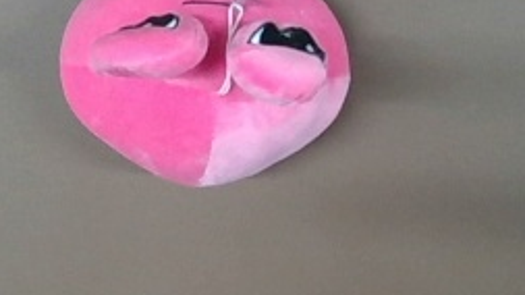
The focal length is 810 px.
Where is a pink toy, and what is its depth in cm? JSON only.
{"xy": [202, 59], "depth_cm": 41.9}
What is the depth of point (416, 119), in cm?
59.1
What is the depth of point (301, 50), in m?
0.426
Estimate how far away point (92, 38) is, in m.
0.490
